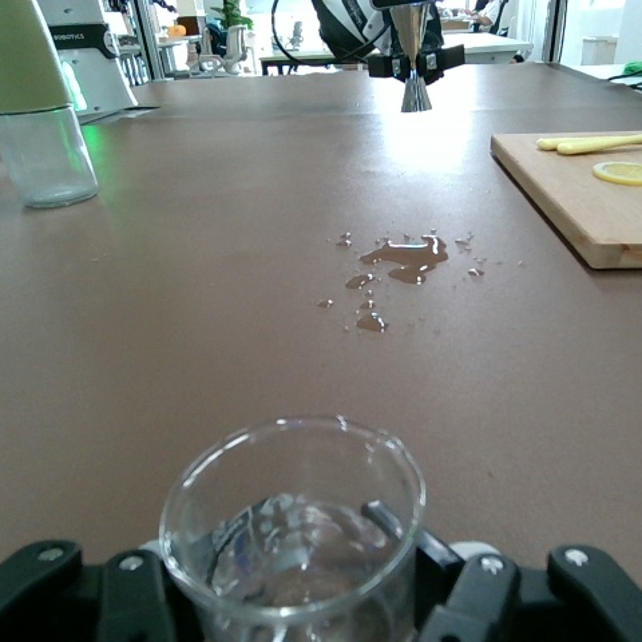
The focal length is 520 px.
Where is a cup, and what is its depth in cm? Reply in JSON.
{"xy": [277, 558], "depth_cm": 14.7}
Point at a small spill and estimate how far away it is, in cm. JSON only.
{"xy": [372, 321], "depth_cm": 27.5}
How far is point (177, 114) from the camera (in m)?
0.951
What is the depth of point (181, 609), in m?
0.091
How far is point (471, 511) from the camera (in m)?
0.167
